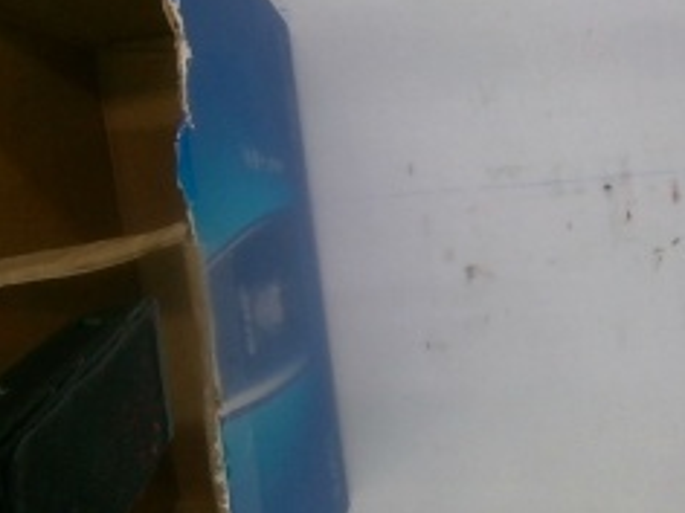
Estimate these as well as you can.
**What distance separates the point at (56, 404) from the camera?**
Its depth is about 2.7 inches.

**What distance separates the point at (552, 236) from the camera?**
Its depth is about 11.9 inches.

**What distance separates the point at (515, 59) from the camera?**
Its depth is about 11.7 inches.

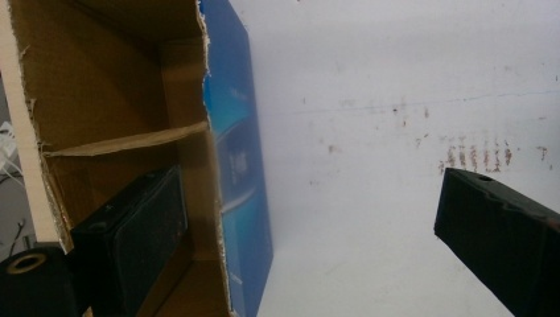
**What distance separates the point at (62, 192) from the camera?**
Its depth is about 6.5 inches.

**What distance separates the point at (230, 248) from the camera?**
Its depth is about 6.5 inches.

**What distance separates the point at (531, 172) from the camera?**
Its depth is about 11.5 inches.

